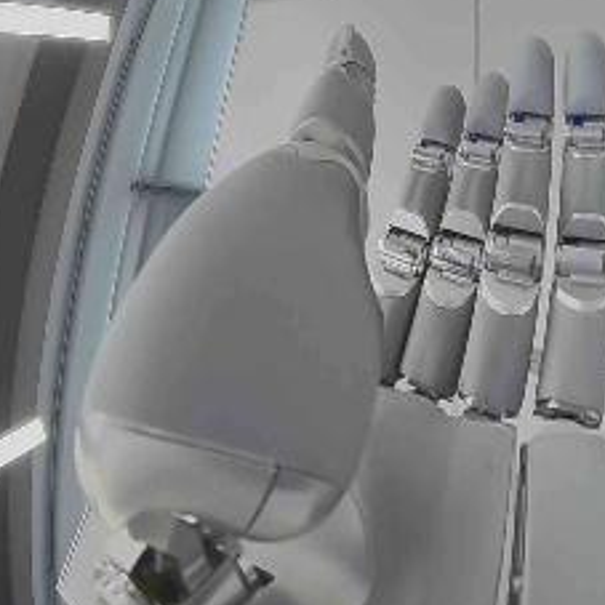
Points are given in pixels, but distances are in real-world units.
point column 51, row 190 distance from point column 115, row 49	60 centimeters.
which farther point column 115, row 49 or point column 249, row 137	Point column 115, row 49.
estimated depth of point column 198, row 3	148 centimeters.
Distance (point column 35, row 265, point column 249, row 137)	122 centimeters.
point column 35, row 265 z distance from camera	146 centimeters.
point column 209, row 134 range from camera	141 centimeters.
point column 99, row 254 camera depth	154 centimeters.
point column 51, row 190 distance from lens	142 centimeters.
